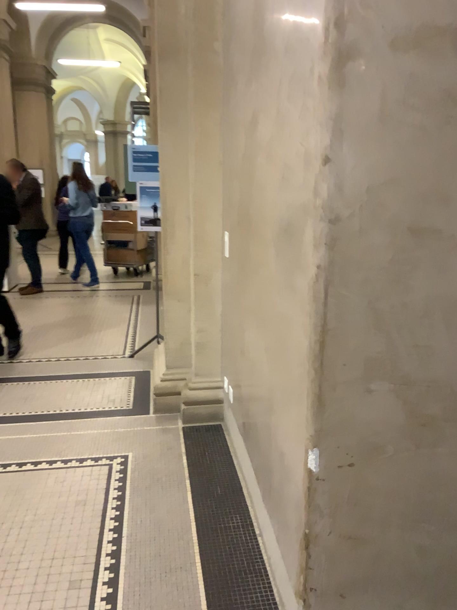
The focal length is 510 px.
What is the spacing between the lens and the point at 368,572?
5.06 ft

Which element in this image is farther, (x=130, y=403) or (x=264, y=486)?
(x=130, y=403)

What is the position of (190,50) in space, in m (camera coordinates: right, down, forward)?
(-0.22, -1.44, 2.91)

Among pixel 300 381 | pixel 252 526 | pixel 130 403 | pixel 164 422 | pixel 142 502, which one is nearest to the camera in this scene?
pixel 300 381

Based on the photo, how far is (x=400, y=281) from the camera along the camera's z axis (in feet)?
4.37

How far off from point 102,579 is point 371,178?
1.76 metres

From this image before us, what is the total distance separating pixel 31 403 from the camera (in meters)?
3.58

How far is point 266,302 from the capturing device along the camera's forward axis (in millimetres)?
1974

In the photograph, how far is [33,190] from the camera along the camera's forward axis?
14.4 ft

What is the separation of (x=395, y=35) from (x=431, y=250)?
0.52 meters

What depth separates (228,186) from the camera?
2.67 metres

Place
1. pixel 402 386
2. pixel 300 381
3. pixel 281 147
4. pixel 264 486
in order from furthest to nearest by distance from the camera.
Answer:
pixel 264 486
pixel 281 147
pixel 300 381
pixel 402 386

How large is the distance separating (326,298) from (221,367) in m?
1.87

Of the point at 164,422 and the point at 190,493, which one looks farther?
the point at 164,422

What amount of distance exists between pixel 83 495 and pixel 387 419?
170cm

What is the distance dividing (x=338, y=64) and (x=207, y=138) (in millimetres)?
1840

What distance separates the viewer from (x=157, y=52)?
9.90ft

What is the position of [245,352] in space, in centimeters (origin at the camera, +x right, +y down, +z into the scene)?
(7, 23, 241)

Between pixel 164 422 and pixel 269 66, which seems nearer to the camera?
pixel 269 66

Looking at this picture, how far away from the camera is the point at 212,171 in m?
3.03

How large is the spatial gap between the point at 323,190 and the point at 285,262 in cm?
41

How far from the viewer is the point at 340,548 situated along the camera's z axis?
153 cm

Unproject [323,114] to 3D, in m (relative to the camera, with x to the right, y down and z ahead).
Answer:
(0.23, -0.47, 1.27)
